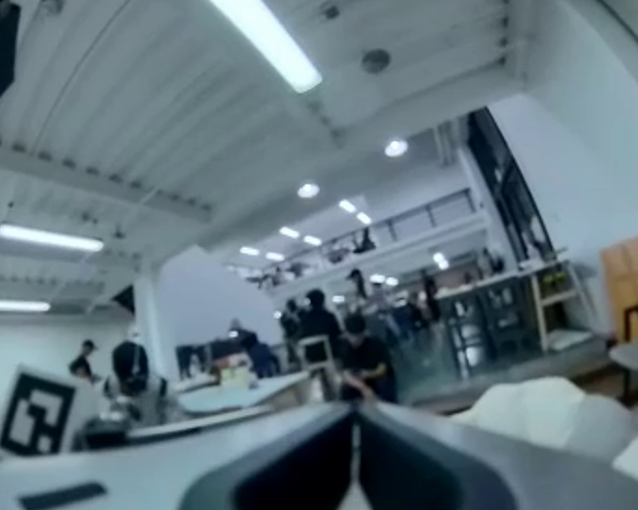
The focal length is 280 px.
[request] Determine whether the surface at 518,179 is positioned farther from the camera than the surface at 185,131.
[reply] yes
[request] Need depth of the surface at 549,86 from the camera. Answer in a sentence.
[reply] It's about 1.61 m away.
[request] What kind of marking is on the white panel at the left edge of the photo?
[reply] It has a black and white blocky square marker, like a printed tag.
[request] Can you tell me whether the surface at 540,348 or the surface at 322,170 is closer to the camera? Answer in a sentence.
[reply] It looks like the surface at 540,348 is nearer.
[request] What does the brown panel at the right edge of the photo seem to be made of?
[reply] It seems to be made of wood.
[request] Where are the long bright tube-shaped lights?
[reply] They are up on the ceiling, above the people in the room.
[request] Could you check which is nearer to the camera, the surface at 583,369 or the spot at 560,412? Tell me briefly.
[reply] Going with the spot at 560,412.
